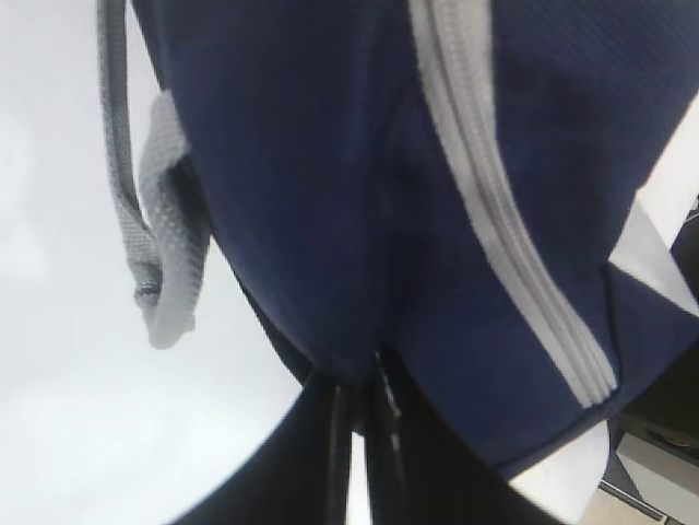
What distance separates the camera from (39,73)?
404 millimetres

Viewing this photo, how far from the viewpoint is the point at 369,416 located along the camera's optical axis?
10.3 cm

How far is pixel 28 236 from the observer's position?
403 mm

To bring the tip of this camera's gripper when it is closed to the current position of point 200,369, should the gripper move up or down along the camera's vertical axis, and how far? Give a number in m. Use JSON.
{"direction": "down", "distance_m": 0.051}

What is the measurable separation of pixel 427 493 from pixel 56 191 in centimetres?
40.8

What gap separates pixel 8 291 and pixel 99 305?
75 millimetres

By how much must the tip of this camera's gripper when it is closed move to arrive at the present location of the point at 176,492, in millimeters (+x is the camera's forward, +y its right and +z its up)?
(257, -124, -137)

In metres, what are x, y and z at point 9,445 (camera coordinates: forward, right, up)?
(0.397, -0.250, -0.147)

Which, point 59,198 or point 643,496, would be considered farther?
point 643,496

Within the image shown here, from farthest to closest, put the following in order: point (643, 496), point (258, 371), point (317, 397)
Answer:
point (643, 496)
point (258, 371)
point (317, 397)

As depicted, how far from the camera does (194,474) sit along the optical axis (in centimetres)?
37.5

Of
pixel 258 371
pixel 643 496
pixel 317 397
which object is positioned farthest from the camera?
pixel 643 496

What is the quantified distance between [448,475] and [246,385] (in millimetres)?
318

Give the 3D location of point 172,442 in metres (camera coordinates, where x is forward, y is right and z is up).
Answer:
(0.379, -0.125, -0.138)

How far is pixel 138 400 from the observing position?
0.384m

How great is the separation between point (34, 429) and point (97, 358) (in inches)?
2.82

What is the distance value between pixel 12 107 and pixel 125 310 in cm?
17.6

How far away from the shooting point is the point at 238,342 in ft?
1.214

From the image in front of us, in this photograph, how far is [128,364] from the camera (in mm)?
386

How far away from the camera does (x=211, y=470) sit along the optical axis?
0.373 m

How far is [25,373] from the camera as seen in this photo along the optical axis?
0.398m

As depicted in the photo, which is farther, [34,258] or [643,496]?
[643,496]

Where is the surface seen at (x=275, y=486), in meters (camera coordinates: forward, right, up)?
(0.068, -0.009, -0.030)

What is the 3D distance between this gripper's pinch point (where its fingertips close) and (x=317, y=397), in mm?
30

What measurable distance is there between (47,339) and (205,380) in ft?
0.410

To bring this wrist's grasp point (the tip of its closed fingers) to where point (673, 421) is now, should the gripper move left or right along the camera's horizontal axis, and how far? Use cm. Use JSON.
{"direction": "right", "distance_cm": 41.5}
